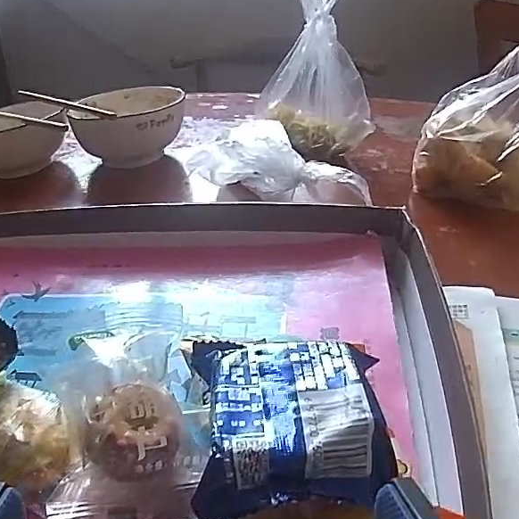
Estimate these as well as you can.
To put a marker next to the round pastry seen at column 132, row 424 on the side farthest from the blue biscuit packet seen at column 296, row 419, should it go on the left or right of the round pastry in the photo?
Answer:
left
If this photo were cut into a left photo and a right photo, which one, left or right, would the round pastry mostly be missing from?
Answer:
right
If you kept only the pixel columns with index above width / 2, would the part of the shallow grey cardboard tray seen at column 444, row 435 still be visible?
Answer:
yes
Say someone nudges the shallow grey cardboard tray seen at column 444, row 435 straight away from the middle of the picture. Would it slide left or right?
Answer:
right
